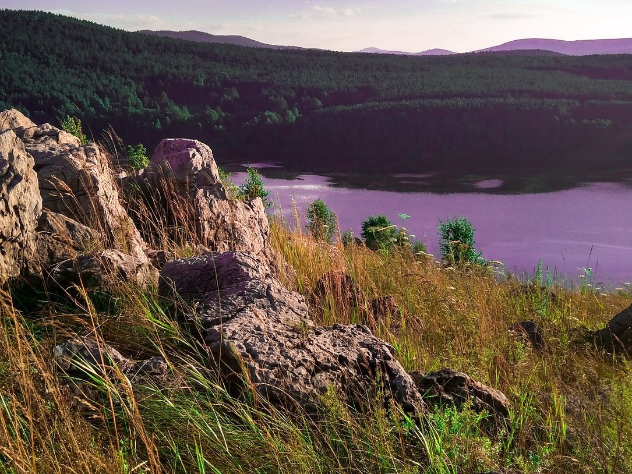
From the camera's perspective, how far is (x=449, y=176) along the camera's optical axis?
58.2 metres

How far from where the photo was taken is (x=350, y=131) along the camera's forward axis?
2498 inches

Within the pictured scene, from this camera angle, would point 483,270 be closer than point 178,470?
No

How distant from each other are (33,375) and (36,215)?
7.78 ft

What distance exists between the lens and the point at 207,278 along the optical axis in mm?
3734

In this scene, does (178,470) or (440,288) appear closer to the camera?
(178,470)

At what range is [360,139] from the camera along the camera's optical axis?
63.2 metres

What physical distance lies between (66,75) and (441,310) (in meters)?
46.0

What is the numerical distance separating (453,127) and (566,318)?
60502 millimetres

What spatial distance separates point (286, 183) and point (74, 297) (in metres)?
34.8

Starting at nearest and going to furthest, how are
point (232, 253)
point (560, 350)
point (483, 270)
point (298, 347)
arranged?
point (298, 347) → point (232, 253) → point (560, 350) → point (483, 270)

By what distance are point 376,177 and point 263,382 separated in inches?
2088

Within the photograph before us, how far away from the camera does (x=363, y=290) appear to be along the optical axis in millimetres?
5091

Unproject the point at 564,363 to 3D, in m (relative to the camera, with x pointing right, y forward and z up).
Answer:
(1.92, 4.49, -0.97)

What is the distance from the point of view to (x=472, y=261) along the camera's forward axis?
8.28m

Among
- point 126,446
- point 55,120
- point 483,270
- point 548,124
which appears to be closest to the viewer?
point 126,446

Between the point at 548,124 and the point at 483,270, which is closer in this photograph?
the point at 483,270

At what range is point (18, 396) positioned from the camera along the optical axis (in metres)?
2.31

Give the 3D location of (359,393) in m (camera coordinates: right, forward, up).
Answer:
(0.21, 2.82, -0.76)

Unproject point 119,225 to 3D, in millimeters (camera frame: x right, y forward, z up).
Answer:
(-1710, 4869, 104)

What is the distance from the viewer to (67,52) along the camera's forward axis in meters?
52.9

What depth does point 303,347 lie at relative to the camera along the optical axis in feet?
9.65

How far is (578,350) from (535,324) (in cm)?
45
